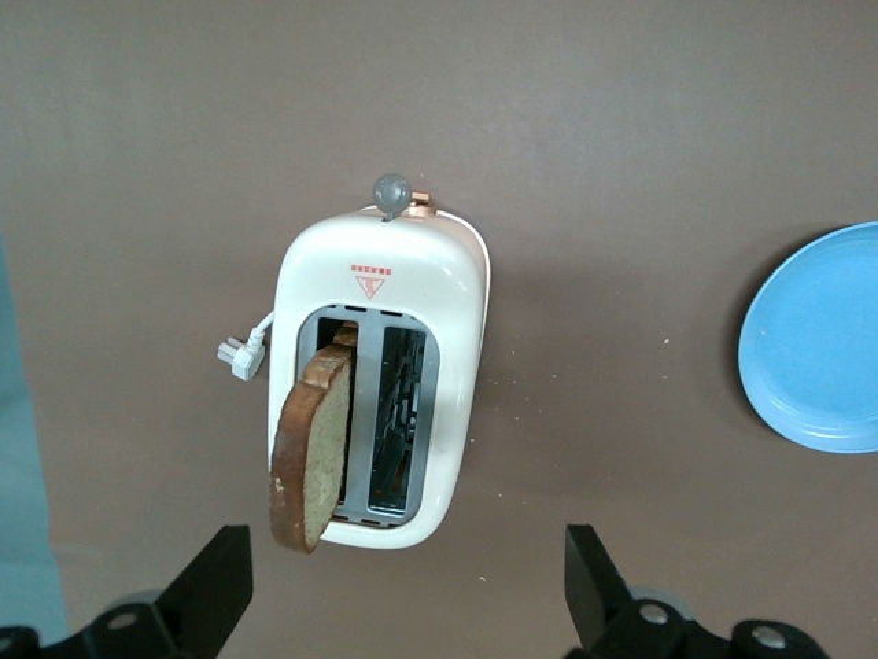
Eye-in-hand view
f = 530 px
Q: Should the hand be moved left or right to match up with the blue plate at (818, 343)?
A: right
Q: In the wrist cam view, is the white toaster up or down from where the gripper points, and by how much? Measure in metres.
A: 0.083 up
Q: how much further forward from the fingertips to the blue plate
Measure in metres.
A: 0.297
Q: how far in front of the tool tip is the white toaster, along the approach
Measure in metres.
A: 0.155
Q: Could you tell me how far to the left or right the white toaster is from the fingers? Measure in metres.
A: 0.016 right
